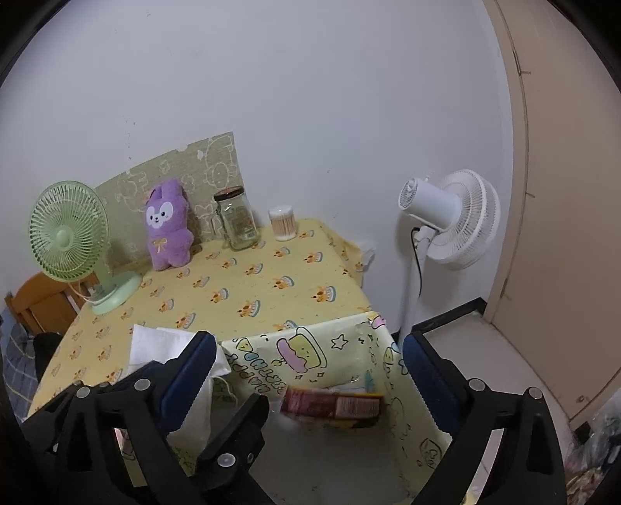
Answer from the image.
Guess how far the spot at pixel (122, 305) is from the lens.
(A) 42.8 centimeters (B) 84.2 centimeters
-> (A) 42.8 centimeters
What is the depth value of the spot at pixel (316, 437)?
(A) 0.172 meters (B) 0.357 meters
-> (A) 0.172 meters
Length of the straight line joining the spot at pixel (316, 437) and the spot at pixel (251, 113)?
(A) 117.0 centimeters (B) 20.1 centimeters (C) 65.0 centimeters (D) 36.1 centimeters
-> (C) 65.0 centimeters
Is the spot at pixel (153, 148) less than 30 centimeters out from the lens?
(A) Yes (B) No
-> (B) No
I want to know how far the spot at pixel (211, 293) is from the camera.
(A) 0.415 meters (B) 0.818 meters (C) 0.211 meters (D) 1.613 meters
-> (A) 0.415 meters
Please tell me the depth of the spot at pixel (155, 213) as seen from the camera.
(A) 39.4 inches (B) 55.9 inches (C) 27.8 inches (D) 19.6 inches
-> (D) 19.6 inches
